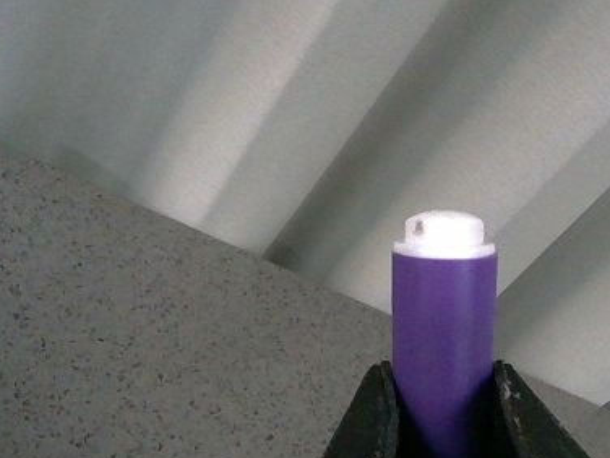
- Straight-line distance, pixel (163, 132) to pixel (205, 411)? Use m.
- 0.172 metres.
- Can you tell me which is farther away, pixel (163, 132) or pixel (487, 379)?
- Pixel (163, 132).
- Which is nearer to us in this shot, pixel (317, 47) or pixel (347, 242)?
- Pixel (317, 47).
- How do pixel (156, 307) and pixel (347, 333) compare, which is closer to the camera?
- Pixel (156, 307).
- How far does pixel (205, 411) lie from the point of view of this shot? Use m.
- 0.296 metres.
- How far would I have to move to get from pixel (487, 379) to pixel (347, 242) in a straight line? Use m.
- 0.350 metres.
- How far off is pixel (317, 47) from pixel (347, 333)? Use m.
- 0.172 metres.
